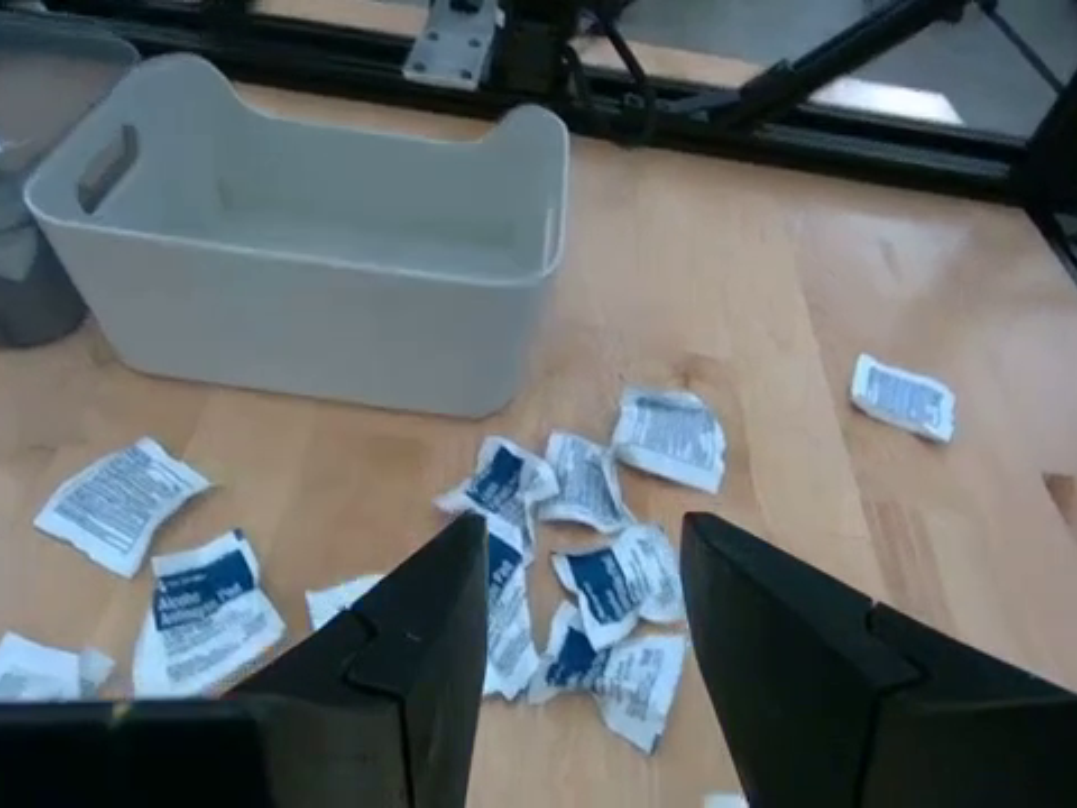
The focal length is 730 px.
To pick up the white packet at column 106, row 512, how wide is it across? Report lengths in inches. 1.8in.
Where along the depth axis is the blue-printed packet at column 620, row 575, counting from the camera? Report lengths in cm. 26.8cm.
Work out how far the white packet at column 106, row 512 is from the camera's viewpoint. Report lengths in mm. 261mm.
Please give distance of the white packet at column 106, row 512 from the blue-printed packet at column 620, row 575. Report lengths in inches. 7.4in.
